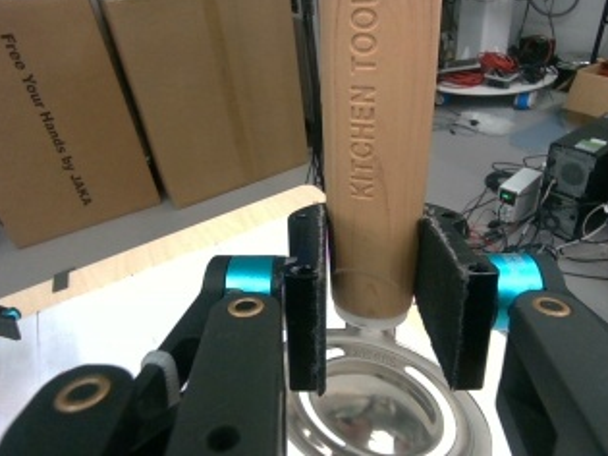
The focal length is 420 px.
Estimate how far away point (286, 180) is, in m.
2.183
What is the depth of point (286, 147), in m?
2.173
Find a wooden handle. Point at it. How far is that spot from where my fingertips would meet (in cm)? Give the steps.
Where the fingertips would meet: pixel (361, 248), depth ~ 11.2 cm
Wooden handle: pixel (377, 26), depth ~ 8.0 cm
Forward = object depth - fingertip depth = 8.0 - 11.2 = -3.2 cm
Right of the fingertips ~ 0.1 cm
Down from the fingertips ~ -4.4 cm
Straight-line distance = sqrt(forward**2 + right**2 + down**2) = sqrt((-3.2)**2 + 0.1**2 + (-4.4)**2) = 5.4 cm
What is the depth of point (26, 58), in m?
1.525
